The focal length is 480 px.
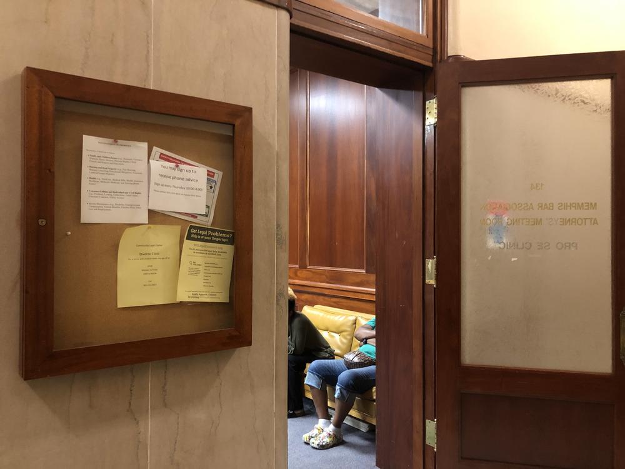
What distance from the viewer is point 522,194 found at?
1.93m

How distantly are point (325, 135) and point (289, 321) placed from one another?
189 cm

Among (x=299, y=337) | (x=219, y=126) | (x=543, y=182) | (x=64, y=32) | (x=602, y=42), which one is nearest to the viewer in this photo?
(x=64, y=32)

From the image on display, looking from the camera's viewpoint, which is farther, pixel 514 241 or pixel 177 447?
pixel 514 241

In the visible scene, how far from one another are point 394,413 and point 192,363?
1.49 meters

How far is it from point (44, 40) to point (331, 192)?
12.3ft

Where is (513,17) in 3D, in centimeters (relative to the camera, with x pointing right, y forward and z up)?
(98, 236, 105)

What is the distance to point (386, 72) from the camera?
221cm

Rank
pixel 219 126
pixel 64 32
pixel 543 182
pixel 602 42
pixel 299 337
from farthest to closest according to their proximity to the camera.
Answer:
pixel 299 337 → pixel 602 42 → pixel 543 182 → pixel 219 126 → pixel 64 32

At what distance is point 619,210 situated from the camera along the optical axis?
1.85 meters

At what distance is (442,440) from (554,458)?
1.40 feet

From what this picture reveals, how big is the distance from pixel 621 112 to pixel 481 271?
80 cm

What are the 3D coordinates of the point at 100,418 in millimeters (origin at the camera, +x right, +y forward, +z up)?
(-480, 1095, -417)

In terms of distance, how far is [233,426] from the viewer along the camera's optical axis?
1294 mm

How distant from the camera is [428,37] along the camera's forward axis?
7.04 ft

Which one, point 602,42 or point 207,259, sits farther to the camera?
point 602,42

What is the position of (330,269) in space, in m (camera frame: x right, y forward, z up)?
(0.18, 4.65, -0.34)

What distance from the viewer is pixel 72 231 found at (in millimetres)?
1043

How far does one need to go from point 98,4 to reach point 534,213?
5.43 feet

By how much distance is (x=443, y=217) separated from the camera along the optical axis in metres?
1.96

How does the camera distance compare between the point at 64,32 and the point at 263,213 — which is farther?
the point at 263,213

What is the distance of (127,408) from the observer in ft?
3.71

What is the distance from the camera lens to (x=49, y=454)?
1030 mm
